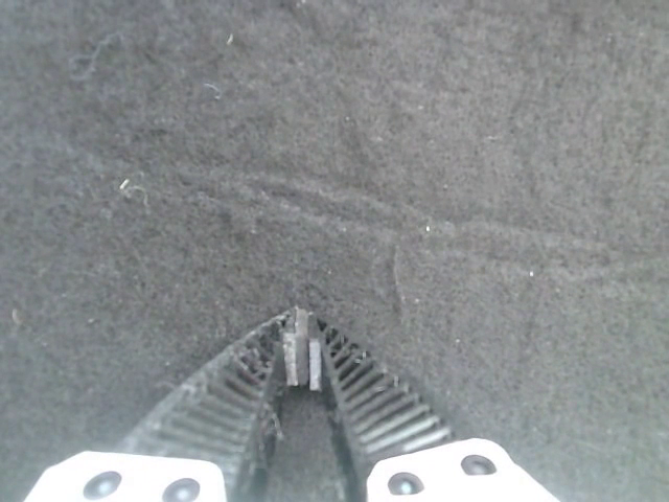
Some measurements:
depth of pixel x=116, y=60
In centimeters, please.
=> 13.9 cm.
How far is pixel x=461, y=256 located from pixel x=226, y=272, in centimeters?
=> 6.5 cm.
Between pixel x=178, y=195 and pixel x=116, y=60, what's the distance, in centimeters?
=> 4.4 cm.
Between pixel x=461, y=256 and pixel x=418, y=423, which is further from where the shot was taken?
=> Pixel x=461, y=256.
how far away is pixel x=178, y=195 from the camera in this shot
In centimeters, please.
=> 13.5 cm.
